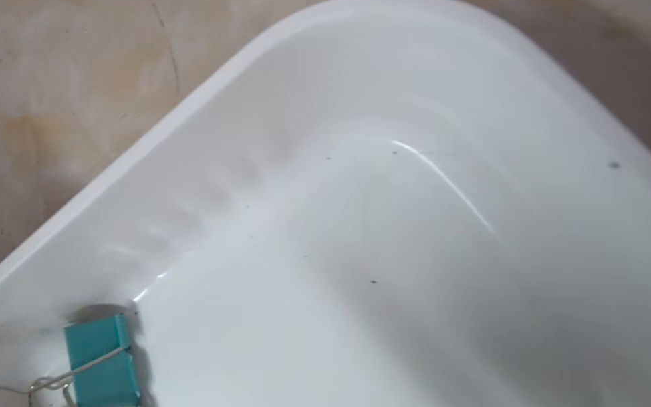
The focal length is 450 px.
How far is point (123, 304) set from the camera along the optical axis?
0.181 meters

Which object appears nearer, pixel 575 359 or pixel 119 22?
pixel 575 359

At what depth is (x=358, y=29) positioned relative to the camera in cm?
13.4

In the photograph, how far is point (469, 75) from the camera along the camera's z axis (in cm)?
13.6

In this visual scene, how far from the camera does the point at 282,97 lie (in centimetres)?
15.1

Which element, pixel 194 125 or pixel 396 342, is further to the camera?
pixel 396 342

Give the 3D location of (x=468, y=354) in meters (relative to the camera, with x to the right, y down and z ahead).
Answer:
(0.045, 0.048, 0.167)

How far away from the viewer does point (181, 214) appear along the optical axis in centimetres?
17.0

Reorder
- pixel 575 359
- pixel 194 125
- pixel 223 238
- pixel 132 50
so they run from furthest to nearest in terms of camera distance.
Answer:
pixel 132 50, pixel 223 238, pixel 575 359, pixel 194 125

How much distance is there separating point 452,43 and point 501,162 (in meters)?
0.040

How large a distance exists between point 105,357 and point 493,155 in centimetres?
15.5

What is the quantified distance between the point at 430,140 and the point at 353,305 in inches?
2.42

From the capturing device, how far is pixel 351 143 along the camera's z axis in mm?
184

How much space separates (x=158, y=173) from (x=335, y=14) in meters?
0.067

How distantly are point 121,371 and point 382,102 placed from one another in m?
0.141

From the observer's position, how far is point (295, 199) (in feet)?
0.600

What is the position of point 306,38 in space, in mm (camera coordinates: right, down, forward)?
(-7, -43, 132)

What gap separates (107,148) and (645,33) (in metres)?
0.207

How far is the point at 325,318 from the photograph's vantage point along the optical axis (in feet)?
0.569

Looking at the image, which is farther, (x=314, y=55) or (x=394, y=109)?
(x=394, y=109)

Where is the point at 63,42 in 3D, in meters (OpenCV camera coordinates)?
(-0.137, -0.081, 0.214)

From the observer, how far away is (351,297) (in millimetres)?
174

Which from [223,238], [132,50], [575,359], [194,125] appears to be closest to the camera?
[194,125]
